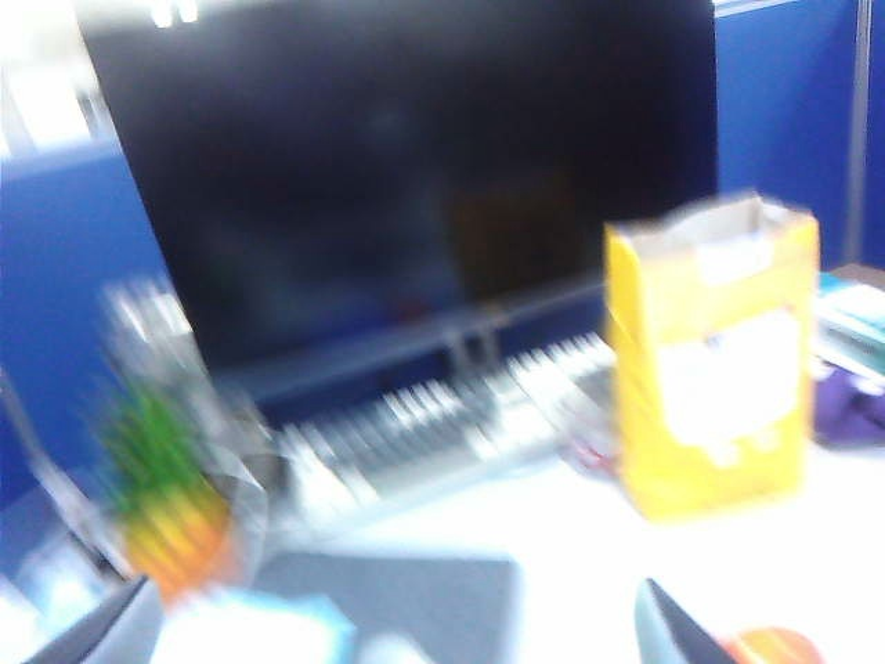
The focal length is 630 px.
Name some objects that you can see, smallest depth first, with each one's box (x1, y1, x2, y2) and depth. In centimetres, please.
- yellow box: [606, 196, 819, 519], 48.6 cm
- teal book: [152, 588, 355, 664], 49.1 cm
- gray mouse pad: [254, 553, 517, 664], 51.4 cm
- orange pineapple toy: [102, 383, 236, 602], 56.6 cm
- black computer monitor: [86, 0, 716, 376], 59.4 cm
- purple object: [814, 365, 885, 444], 64.8 cm
- teal book: [816, 274, 885, 379], 69.3 cm
- white keyboard: [281, 335, 614, 533], 73.1 cm

